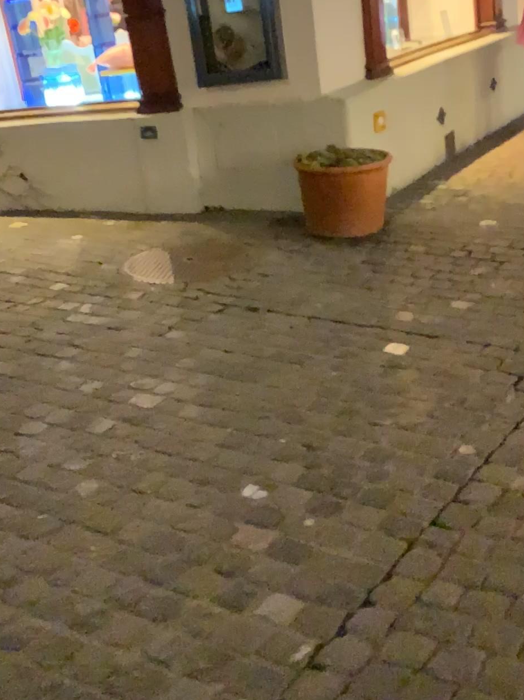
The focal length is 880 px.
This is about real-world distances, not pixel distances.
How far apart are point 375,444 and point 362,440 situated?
0.15ft

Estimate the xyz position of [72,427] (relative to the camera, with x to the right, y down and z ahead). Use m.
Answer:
(-0.63, 0.26, 2.94)

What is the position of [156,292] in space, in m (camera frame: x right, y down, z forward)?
(-0.50, -0.27, 4.11)

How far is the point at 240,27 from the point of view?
190 inches

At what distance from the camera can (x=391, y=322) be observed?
3.53 metres

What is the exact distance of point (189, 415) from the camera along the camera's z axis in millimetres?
2949

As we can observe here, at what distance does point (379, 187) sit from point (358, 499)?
2580 mm

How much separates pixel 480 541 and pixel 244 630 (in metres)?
0.63

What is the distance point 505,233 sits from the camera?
4491 mm

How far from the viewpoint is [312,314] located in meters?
3.69

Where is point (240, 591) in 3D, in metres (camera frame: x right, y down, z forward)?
(-0.05, 0.56, 2.11)

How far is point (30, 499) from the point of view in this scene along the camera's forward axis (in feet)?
8.39

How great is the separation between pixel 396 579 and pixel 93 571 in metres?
0.74

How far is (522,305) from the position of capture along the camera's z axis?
141 inches

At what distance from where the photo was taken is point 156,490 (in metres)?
2.55

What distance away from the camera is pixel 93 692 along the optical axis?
185 cm
